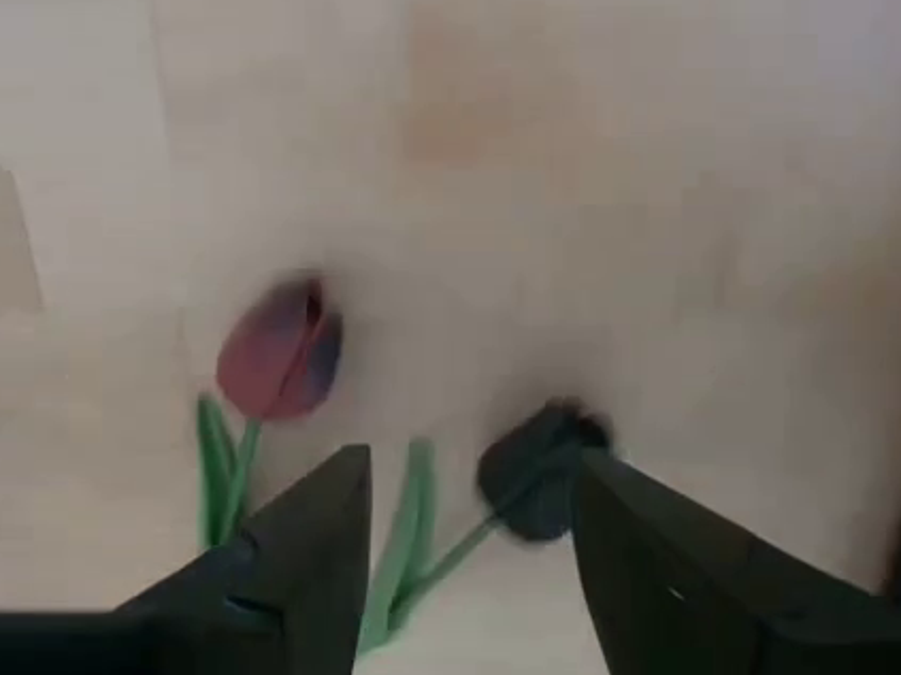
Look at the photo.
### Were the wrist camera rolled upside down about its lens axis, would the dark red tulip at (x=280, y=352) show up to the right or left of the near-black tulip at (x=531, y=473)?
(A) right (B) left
(A) right

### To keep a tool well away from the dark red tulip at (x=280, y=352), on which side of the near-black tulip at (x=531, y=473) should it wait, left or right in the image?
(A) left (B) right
(B) right

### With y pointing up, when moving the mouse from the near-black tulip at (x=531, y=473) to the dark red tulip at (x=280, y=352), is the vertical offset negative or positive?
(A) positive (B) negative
(A) positive

